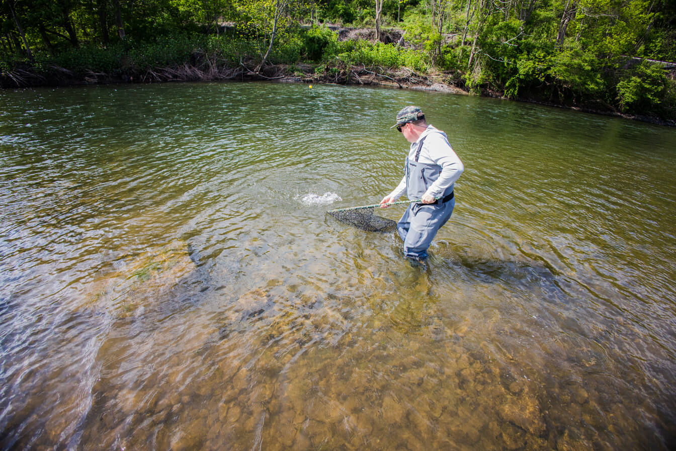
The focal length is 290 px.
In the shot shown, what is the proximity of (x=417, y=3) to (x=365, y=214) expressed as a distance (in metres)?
58.8

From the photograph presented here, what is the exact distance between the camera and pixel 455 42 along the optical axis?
30.2 meters

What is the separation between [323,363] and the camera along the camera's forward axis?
3061 mm

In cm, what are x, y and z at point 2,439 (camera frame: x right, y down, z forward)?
(-270, 172, 237)

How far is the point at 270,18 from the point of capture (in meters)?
29.3

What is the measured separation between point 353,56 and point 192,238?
3121 cm

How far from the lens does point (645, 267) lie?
4.92 m

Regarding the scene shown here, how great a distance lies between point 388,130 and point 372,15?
131 feet

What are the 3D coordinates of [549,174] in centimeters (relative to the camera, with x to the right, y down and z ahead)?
(650, -157, 903)

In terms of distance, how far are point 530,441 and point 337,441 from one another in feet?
5.32

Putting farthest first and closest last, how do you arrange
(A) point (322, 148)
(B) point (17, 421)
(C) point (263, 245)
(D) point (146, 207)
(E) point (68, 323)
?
(A) point (322, 148)
(D) point (146, 207)
(C) point (263, 245)
(E) point (68, 323)
(B) point (17, 421)

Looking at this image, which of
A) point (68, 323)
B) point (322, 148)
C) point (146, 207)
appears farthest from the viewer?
point (322, 148)

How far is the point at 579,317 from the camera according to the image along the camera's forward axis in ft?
12.5

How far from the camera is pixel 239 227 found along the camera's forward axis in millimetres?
5438

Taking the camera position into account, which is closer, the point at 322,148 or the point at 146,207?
the point at 146,207

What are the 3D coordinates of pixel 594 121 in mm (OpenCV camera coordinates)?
(16913, -6855, 19406)

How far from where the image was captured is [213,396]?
2.74m

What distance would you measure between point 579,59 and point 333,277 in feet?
100

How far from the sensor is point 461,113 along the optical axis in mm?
18250

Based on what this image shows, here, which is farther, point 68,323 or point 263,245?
point 263,245

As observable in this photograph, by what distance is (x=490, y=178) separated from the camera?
8406mm

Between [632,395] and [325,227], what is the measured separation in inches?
175

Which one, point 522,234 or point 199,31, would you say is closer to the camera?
point 522,234
